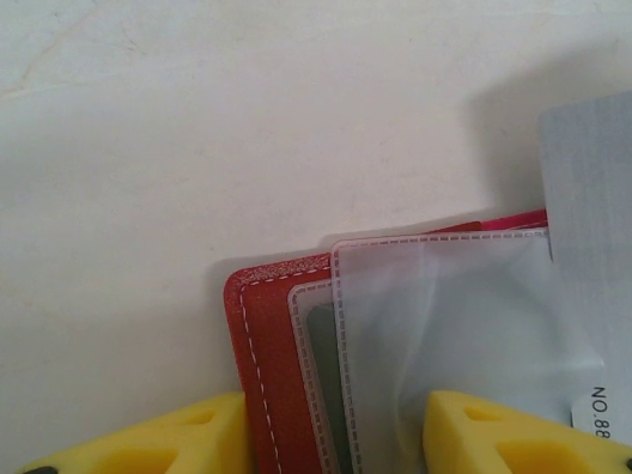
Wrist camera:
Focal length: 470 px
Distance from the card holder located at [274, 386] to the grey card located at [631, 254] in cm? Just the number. 7.2
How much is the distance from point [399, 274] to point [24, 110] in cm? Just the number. 8.1
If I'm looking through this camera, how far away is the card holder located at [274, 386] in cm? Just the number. 8.9
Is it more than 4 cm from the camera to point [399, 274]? Yes
